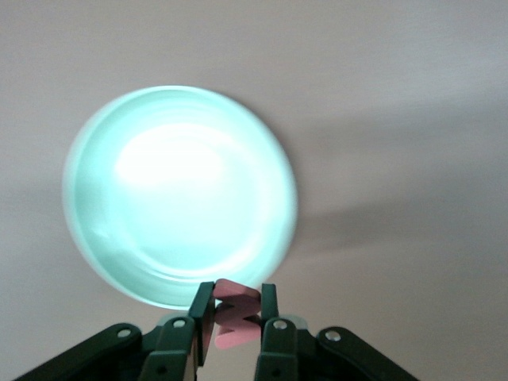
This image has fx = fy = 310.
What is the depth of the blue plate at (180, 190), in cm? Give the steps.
Real size ≈ 20.8 cm
Edge pixels: (70, 228), (287, 159)
Apparent size = √((287 - 70)² + (228 - 159)²) = 228 px
Depth = focal length × real size / apparent size = 310 × 20.8 / 228 = 28.3 cm
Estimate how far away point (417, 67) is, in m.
0.260
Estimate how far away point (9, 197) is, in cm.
30.7
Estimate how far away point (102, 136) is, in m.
0.275
